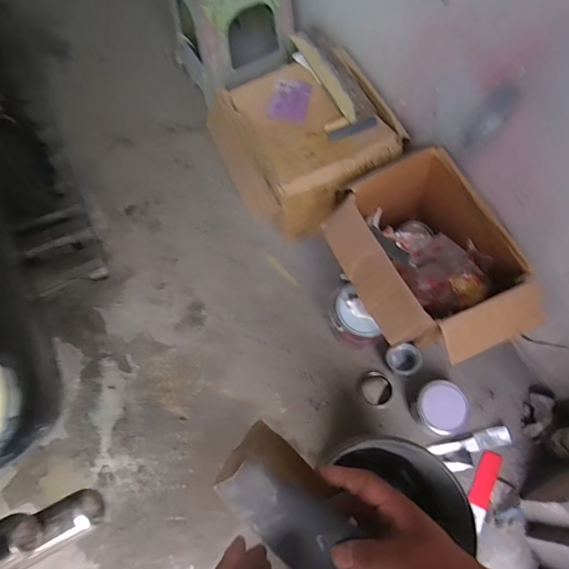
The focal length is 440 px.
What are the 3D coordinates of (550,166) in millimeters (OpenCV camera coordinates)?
(557, -246, 911)

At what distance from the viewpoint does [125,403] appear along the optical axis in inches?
49.32

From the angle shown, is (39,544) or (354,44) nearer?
(39,544)

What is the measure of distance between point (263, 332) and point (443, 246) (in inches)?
22.46

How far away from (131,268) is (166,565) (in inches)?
33.69

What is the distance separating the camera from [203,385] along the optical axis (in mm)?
1276

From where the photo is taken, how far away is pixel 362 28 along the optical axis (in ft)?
4.187

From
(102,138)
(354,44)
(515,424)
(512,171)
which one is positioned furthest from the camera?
(102,138)

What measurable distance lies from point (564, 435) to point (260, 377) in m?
0.809

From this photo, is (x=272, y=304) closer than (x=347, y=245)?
No

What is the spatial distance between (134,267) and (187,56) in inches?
33.54

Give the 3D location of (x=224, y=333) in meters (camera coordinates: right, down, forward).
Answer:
(-0.184, 0.150, 1.330)

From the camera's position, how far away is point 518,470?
3.847ft

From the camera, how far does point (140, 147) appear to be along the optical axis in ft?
5.459

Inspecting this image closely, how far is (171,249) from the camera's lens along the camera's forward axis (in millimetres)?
1462

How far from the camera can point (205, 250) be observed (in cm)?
144.3

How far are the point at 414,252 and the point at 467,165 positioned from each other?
0.259m

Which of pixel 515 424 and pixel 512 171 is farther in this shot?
pixel 515 424

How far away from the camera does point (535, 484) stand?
109.0 cm

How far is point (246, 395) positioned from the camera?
1261mm

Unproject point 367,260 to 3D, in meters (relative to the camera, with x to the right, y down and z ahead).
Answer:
(0.206, -0.058, 1.082)

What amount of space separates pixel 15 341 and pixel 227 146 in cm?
89.7

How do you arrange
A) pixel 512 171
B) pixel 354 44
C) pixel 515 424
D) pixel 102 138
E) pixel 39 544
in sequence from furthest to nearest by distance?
pixel 102 138 > pixel 354 44 > pixel 515 424 > pixel 512 171 > pixel 39 544
